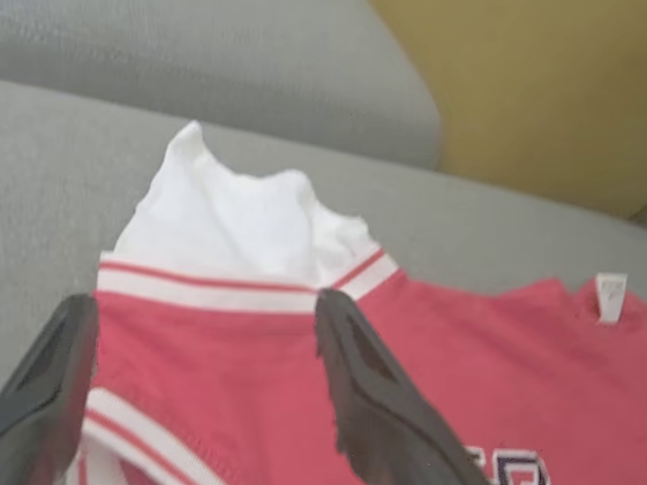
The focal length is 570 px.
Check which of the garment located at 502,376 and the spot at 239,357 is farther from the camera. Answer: the garment located at 502,376
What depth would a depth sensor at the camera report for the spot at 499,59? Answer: 70.8 centimetres
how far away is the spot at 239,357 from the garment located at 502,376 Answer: 14.9 centimetres
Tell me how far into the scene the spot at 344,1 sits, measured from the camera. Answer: 72.1 centimetres
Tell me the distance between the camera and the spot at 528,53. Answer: 68.3 centimetres
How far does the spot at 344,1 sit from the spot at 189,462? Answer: 65.8 centimetres
